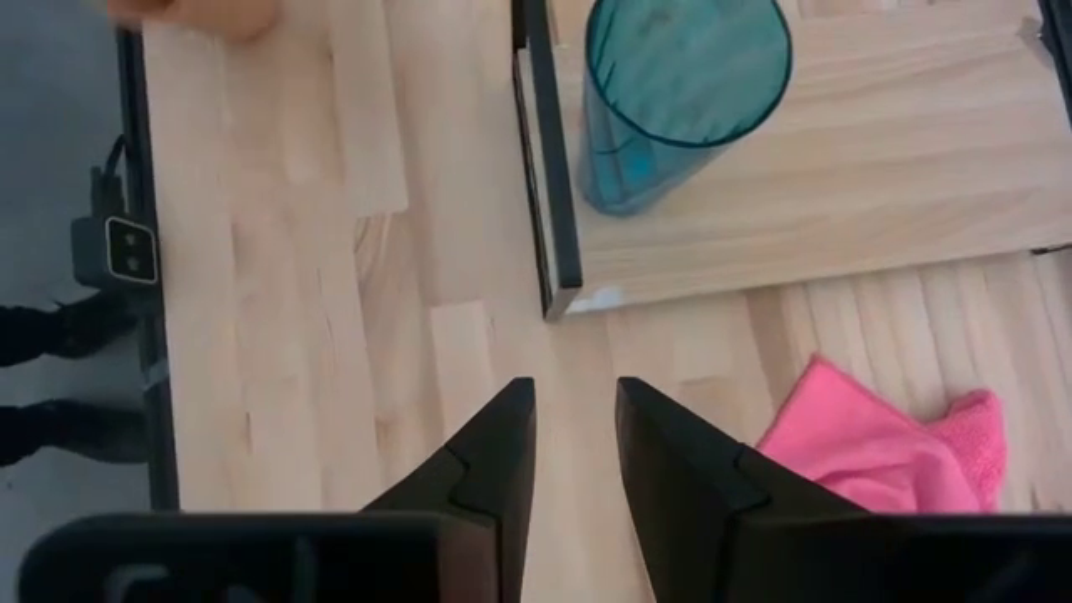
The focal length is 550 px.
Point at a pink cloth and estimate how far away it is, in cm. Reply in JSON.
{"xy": [880, 453], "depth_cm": 39.8}
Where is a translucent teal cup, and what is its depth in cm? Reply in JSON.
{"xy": [679, 84], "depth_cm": 31.7}
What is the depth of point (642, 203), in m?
0.350
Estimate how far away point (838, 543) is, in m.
0.043
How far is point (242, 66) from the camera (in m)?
0.432
